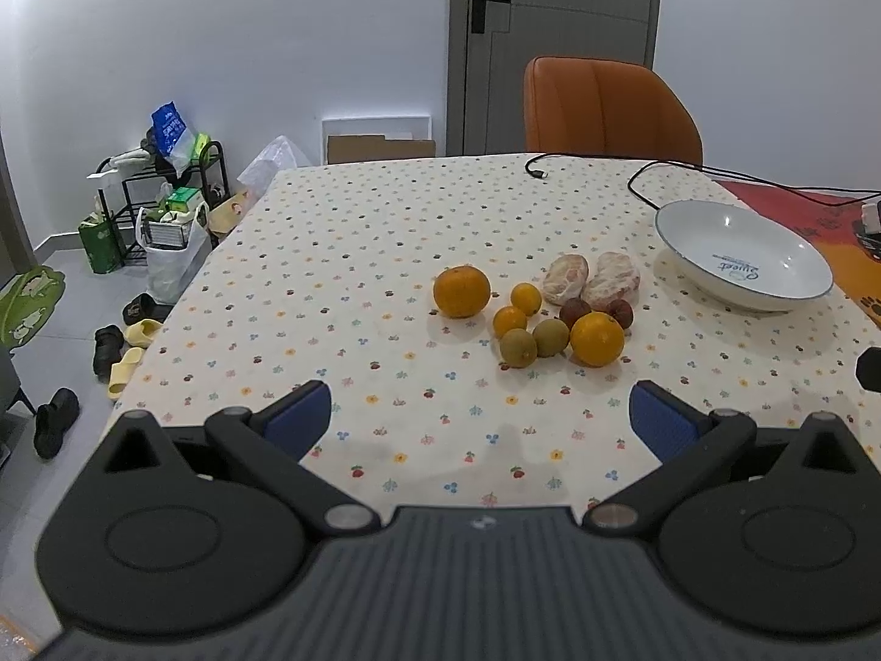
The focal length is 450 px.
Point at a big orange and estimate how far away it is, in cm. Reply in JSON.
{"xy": [462, 289], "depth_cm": 34.0}
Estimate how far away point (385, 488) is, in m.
0.224
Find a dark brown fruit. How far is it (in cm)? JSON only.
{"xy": [573, 308], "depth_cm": 34.1}
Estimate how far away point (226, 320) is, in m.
0.334
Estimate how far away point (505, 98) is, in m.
1.806
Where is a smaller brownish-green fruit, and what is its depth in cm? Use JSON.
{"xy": [519, 349], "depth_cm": 30.2}
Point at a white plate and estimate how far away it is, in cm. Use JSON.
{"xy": [739, 256], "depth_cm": 45.7}
